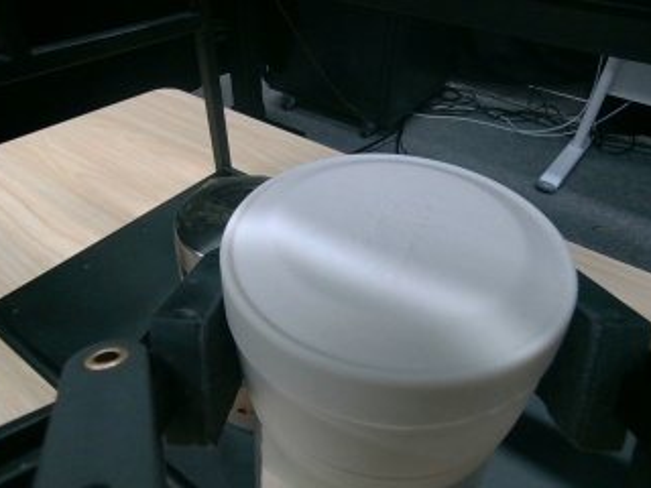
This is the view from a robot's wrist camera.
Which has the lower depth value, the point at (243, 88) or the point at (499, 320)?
point at (499, 320)
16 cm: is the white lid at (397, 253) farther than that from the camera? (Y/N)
N
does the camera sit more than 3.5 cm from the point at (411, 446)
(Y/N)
Y
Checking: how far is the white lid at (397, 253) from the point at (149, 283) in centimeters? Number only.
25.2
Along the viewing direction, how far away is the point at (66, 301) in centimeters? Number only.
27.2
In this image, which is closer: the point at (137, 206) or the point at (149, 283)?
point at (149, 283)
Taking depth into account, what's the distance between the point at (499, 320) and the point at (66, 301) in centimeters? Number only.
27.9
